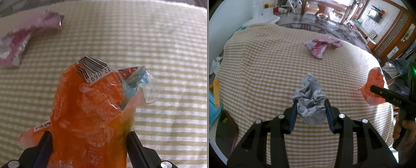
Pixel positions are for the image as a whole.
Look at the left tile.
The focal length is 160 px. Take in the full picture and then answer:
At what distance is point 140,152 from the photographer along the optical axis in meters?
0.085

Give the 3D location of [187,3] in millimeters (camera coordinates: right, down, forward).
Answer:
(183, -175, 267)

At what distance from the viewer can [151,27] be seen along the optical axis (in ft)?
0.769

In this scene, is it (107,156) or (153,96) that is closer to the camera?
(107,156)

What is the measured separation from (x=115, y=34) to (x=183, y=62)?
4.35 inches

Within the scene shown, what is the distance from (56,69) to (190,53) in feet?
0.653

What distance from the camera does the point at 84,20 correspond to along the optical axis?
263mm

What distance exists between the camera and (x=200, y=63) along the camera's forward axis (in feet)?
0.629

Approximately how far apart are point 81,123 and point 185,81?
14.9 cm

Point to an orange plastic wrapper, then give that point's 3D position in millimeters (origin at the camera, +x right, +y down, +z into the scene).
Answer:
(91, 125), at (-7, 27, 98)

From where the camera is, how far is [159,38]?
0.221 meters

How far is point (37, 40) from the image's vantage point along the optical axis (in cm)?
25.8

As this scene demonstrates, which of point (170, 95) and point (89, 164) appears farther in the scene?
point (170, 95)

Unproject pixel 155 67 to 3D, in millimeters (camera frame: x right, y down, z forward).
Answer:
(69, -23, 198)

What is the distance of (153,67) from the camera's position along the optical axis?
7.79 inches

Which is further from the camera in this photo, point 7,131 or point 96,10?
point 96,10

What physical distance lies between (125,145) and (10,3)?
20.65 inches

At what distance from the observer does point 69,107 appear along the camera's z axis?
10.4 cm
